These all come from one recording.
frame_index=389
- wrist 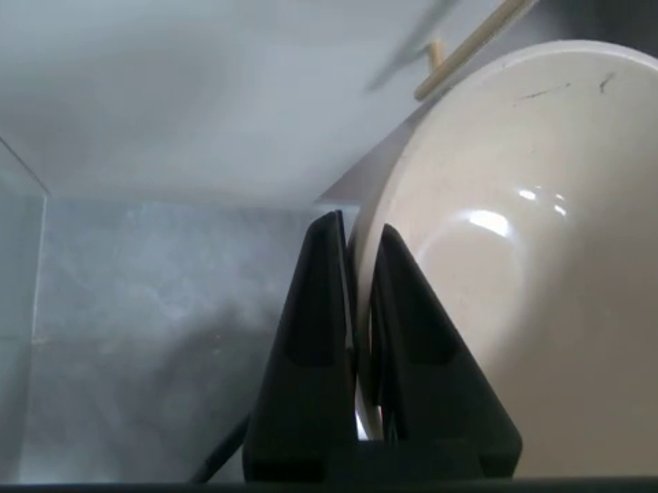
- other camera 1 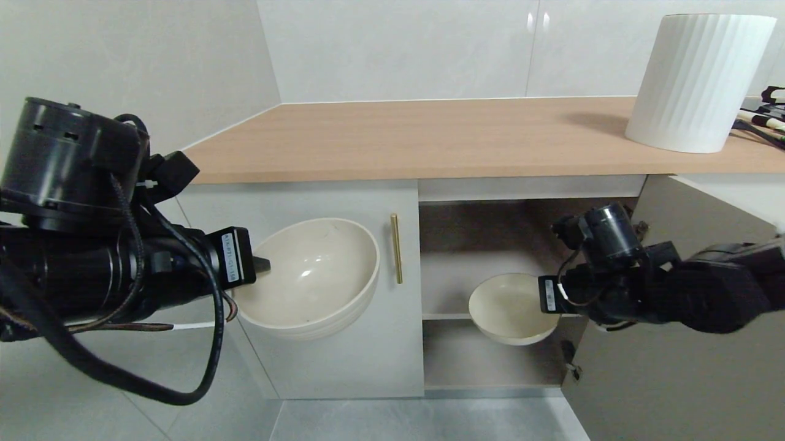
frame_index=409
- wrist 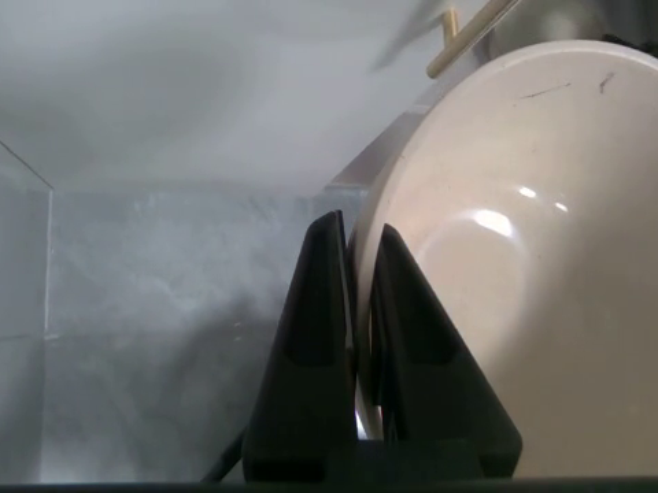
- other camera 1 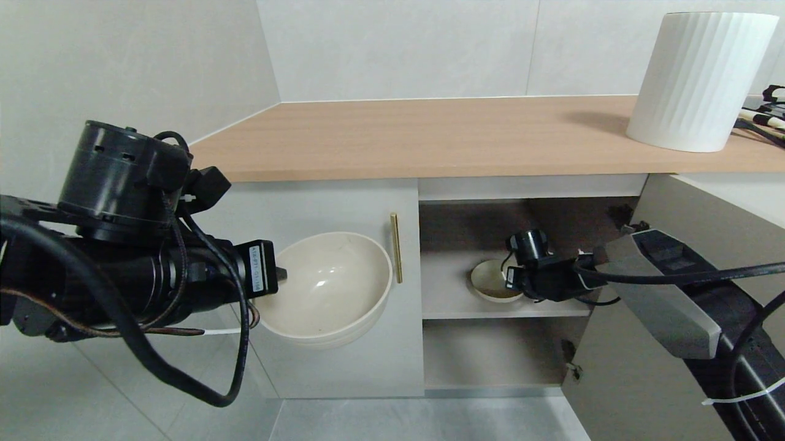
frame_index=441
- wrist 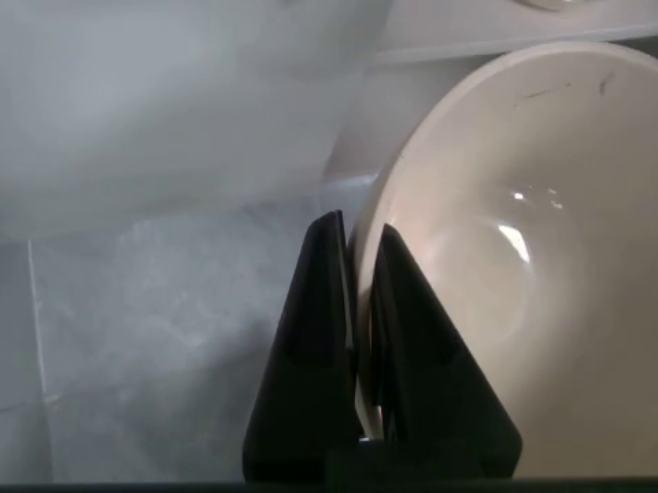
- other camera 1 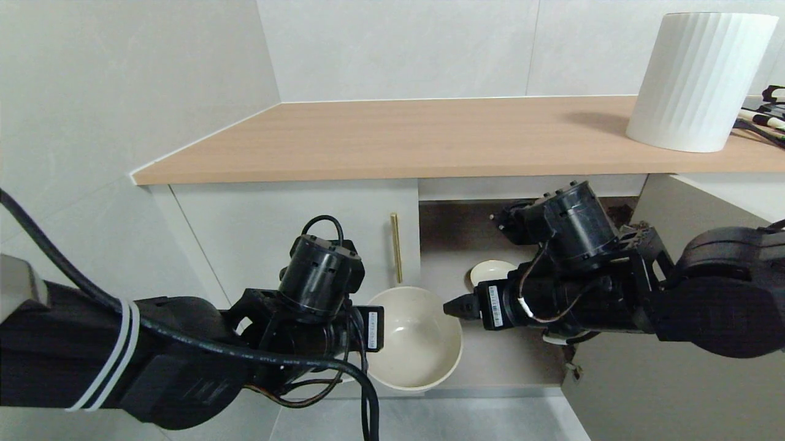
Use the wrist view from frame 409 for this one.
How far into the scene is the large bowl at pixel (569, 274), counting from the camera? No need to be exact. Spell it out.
Seven inches.

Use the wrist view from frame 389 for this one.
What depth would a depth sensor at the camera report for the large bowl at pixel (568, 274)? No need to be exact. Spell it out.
Seven inches.

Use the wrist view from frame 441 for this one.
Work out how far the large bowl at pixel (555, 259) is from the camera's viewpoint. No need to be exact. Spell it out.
Six inches.

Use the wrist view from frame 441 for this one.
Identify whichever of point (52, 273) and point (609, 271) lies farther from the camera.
Point (52, 273).

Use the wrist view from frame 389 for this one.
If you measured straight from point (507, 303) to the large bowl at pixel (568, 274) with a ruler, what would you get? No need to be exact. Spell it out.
One inch.

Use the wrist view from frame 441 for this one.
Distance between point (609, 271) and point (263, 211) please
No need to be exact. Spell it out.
Twenty-two inches.

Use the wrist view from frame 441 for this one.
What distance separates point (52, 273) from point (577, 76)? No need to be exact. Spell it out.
Twenty-seven inches.

